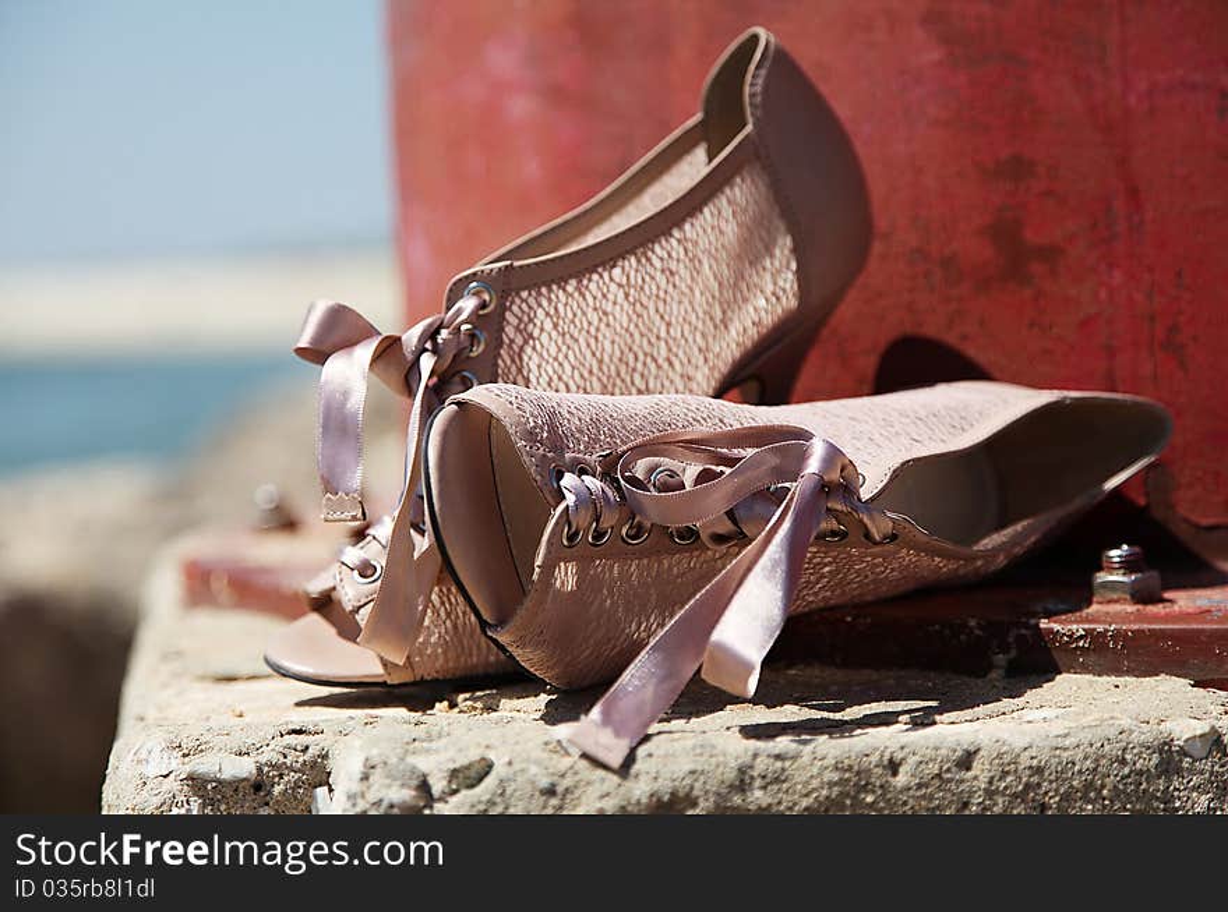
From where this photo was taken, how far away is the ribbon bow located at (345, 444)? 69.7 cm
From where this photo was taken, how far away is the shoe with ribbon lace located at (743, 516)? 65.7 cm
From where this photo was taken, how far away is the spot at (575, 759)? 62.2 cm
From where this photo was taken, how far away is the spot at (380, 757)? 62.9 cm
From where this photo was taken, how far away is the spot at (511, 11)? 90.5 cm
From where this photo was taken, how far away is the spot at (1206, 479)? 81.8 cm
